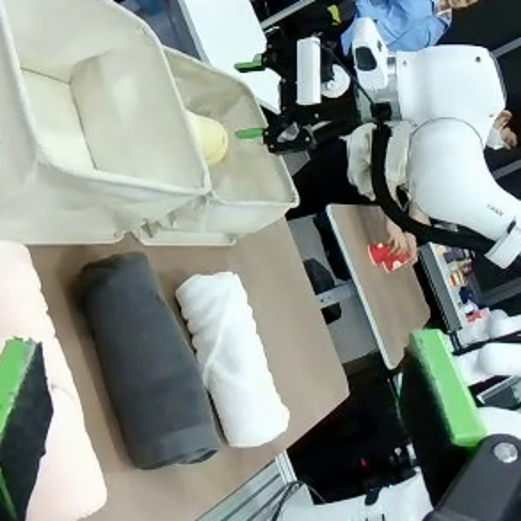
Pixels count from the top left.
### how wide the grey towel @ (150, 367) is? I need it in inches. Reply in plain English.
The breadth of the grey towel @ (150, 367) is about 3.3 inches.

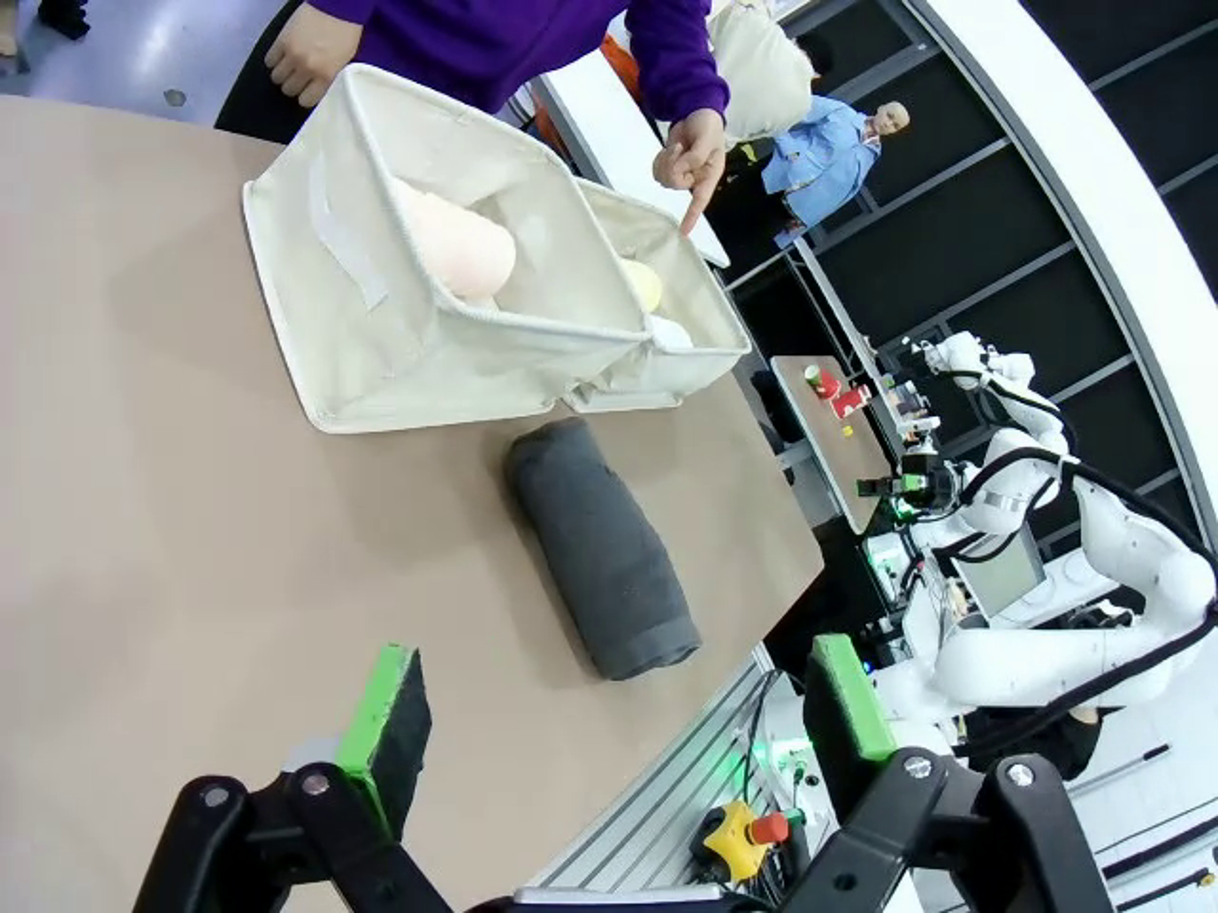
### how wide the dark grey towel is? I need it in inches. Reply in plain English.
The breadth of the dark grey towel is about 3.3 inches.

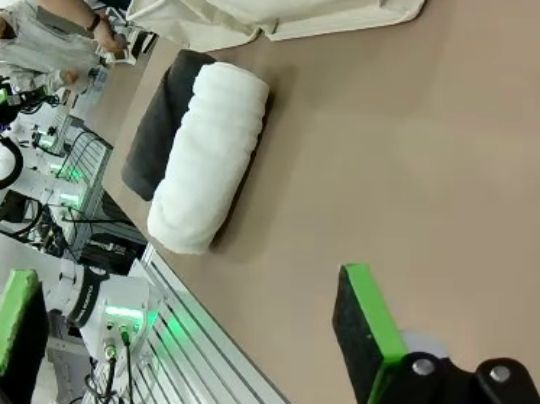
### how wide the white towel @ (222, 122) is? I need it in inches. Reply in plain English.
The breadth of the white towel @ (222, 122) is about 3.2 inches.

